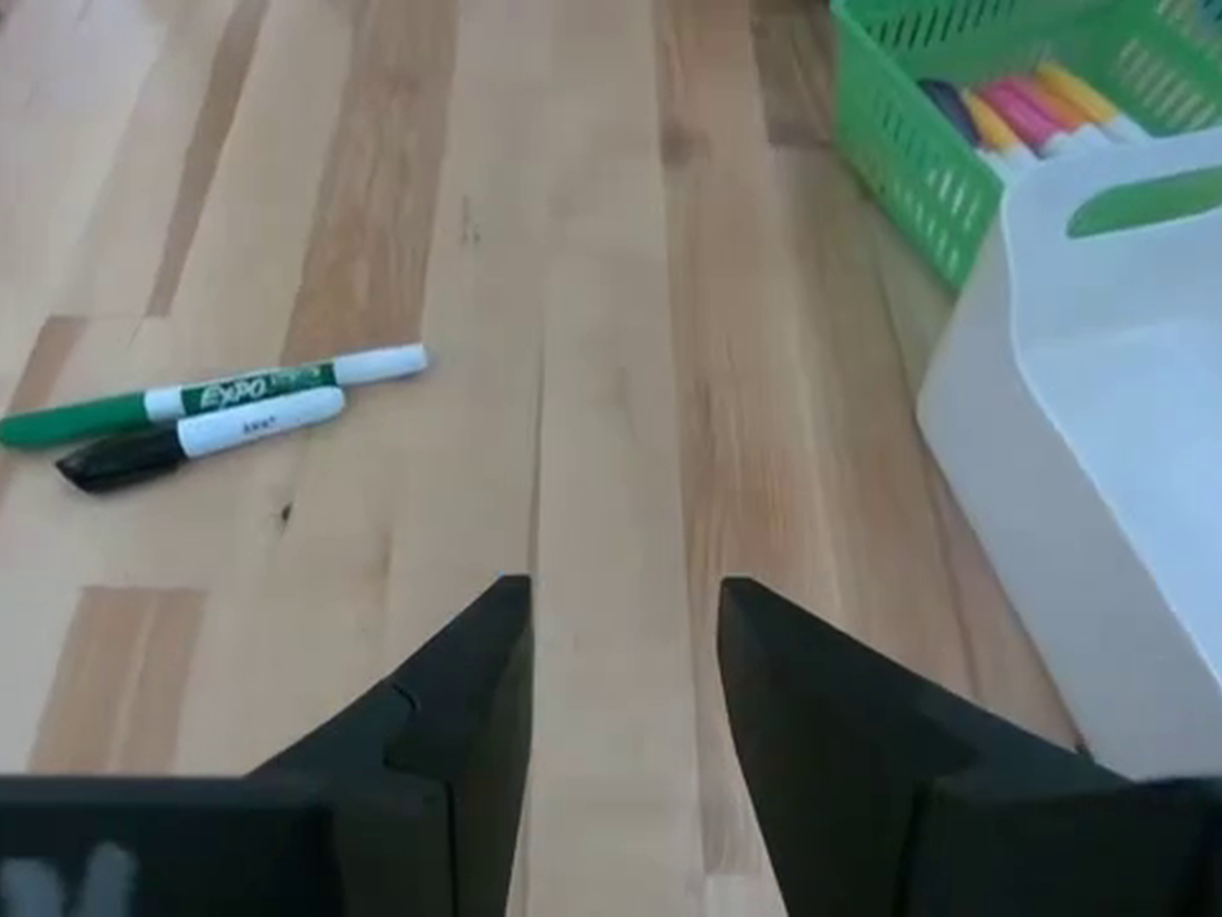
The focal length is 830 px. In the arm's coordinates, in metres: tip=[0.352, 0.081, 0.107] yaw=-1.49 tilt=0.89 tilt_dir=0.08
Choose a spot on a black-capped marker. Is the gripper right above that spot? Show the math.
Black-capped marker: pixel (199, 436)
Spot straight below the gripper: (587, 767)
Error right in the image: about -0.117 m
Error up in the image: about 0.095 m
Image right, in the arm's axes = (cos(yaw), sin(yaw)) = (cos(-1.49), sin(-1.49)) = (0.081, -0.997)
Image up, in the arm's axes = (-sin(yaw), cos(yaw)) = (0.997, 0.081)
Move = error right * image right + error up * image up = -0.117 * (0.081, -0.997) + 0.095 * (0.997, 0.081) = (0.085, 0.124) m
Goal = tip + move = (0.352, 0.081) + (0.085, 0.124) = (0.437, 0.205) m
Length of the move = sqrt(0.085^2 + 0.124^2) = 0.150 m
Lined up (within 0.02 m)? 0.150 >= 0.02, so no
